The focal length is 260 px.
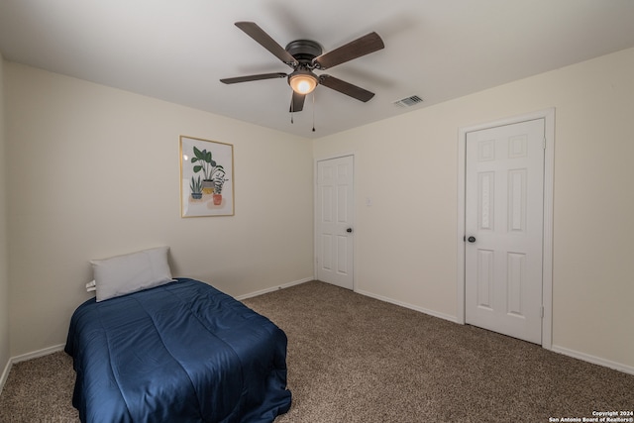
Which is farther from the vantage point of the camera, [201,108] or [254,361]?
[201,108]

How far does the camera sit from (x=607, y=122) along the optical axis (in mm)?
2008

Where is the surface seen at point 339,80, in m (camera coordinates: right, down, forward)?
(0.16, -0.96, 1.91)

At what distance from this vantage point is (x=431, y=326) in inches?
107

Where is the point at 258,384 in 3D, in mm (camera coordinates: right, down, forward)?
(-356, 1048, 1563)

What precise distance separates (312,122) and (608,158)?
9.44 feet

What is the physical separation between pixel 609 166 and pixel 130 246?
428 cm

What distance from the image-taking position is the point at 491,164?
2.57m

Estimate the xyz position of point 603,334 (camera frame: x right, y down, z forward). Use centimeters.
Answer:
(227, 97, 205)

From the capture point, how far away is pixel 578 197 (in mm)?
2137

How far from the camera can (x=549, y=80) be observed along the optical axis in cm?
224

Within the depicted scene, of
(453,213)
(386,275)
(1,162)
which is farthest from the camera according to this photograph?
(386,275)

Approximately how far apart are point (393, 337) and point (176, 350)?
6.28ft

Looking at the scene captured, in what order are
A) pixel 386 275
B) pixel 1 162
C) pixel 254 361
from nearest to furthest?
pixel 254 361, pixel 1 162, pixel 386 275

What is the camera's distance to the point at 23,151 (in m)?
2.12

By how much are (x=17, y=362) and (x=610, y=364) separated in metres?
4.73

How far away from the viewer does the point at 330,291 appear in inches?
151

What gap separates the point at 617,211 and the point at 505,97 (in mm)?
1293

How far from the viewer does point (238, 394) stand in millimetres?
1460

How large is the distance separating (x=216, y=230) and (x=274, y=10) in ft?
8.12

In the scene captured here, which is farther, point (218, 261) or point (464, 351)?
point (218, 261)

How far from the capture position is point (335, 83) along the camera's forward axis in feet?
6.41

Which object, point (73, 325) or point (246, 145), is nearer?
point (73, 325)
